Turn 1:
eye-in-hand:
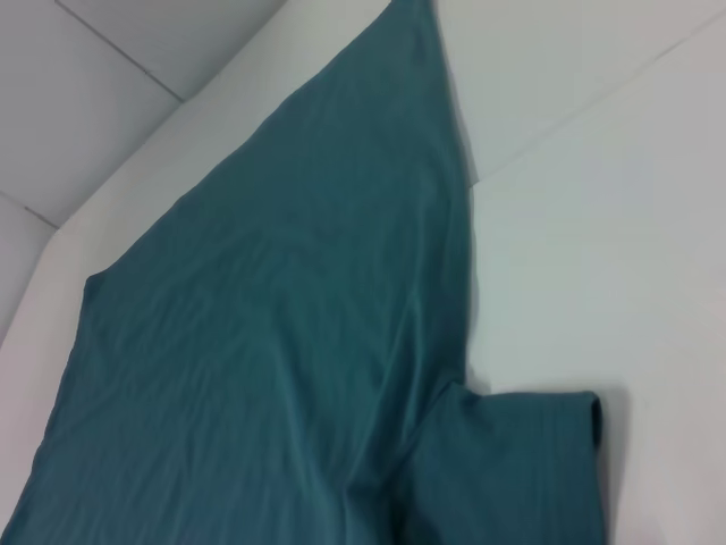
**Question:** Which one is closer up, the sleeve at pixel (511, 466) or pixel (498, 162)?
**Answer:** The sleeve at pixel (511, 466).

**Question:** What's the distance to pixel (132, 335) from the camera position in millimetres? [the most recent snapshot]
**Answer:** About 658 mm.

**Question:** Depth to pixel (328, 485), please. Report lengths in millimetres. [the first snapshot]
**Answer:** About 341 mm.

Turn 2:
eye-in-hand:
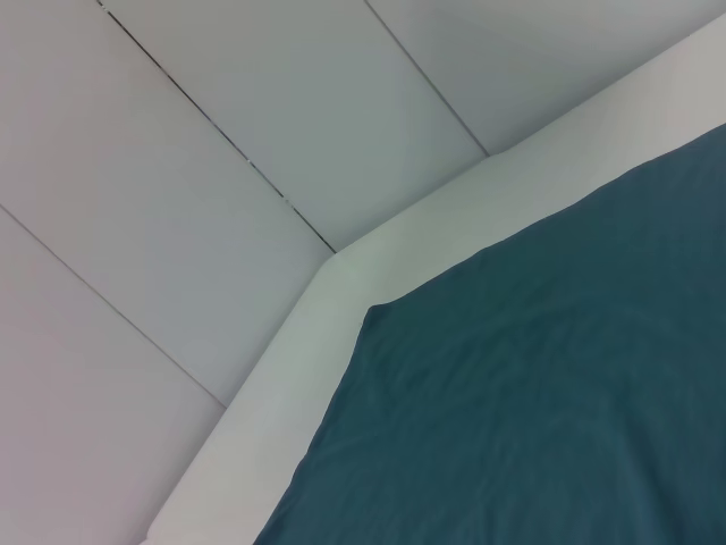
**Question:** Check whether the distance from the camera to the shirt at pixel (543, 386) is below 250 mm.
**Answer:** No.

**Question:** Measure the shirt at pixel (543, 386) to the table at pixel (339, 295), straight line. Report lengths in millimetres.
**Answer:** About 568 mm.

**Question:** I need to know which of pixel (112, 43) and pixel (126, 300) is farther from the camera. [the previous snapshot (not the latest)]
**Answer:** Pixel (112, 43).

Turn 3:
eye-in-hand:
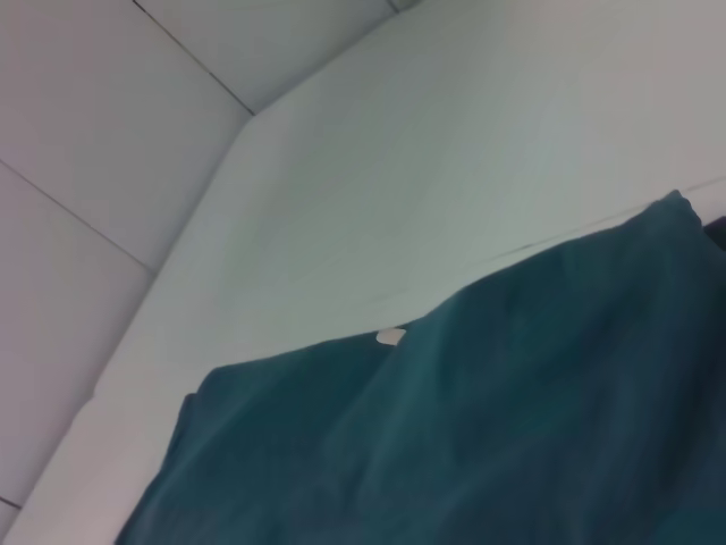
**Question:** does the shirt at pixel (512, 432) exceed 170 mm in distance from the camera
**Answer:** Yes.

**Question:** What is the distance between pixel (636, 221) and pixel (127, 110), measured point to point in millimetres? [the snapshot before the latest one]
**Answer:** About 810 mm.

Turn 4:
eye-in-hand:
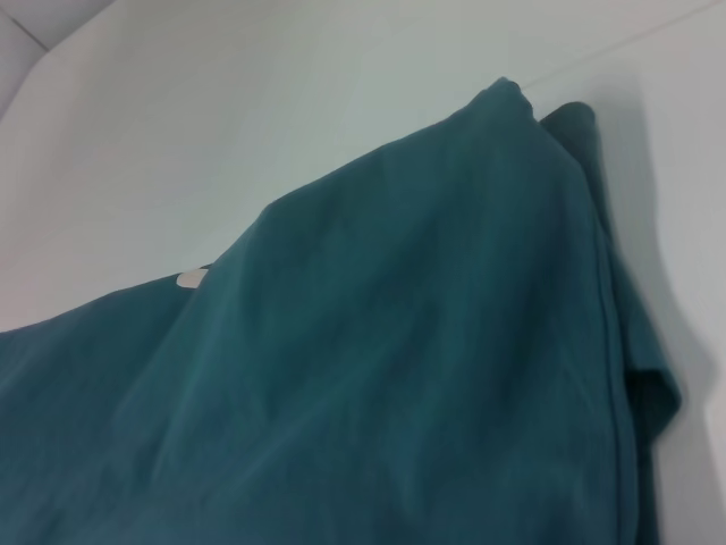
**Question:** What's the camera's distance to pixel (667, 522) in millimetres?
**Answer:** About 208 mm.

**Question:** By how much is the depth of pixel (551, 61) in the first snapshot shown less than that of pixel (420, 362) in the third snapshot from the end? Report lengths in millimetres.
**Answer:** 249 mm.

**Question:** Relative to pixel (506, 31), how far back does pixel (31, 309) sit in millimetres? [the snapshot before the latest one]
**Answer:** About 229 mm.

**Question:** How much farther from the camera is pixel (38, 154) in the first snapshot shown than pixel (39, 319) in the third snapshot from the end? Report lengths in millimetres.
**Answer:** 205 mm.

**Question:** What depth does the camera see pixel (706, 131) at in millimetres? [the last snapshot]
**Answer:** About 279 mm.

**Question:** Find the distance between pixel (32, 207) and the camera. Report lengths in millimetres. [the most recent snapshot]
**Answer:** About 726 mm.

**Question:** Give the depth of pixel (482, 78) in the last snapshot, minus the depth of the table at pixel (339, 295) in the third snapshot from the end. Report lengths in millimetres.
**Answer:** -643 mm.

